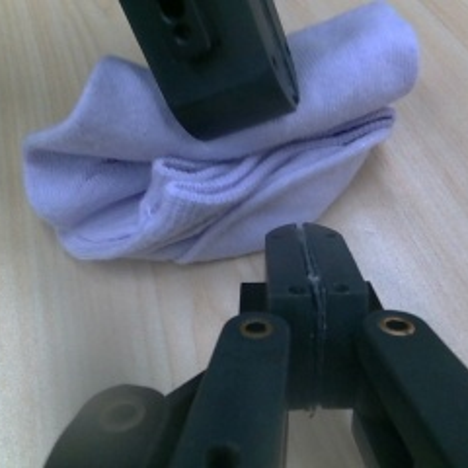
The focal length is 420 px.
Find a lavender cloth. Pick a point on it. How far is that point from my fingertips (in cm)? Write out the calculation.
Where the fingertips would meet: at (295, 266), depth ~ 11.2 cm
Lavender cloth: at (143, 192), depth ~ 11.2 cm
Ahead = object depth - fingertip depth = 11.2 - 11.2 = 0.0 cm
Right of the fingertips ~ -4.0 cm
Down from the fingertips ~ -2.0 cm
Distance = sqrt(ahead**2 + right**2 + down**2) = sqrt(0.0**2 + (-4.0)**2 + (-2.0)**2) = 4.5 cm
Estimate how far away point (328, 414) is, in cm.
9.4
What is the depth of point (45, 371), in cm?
11.0
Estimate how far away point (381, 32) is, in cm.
10.2
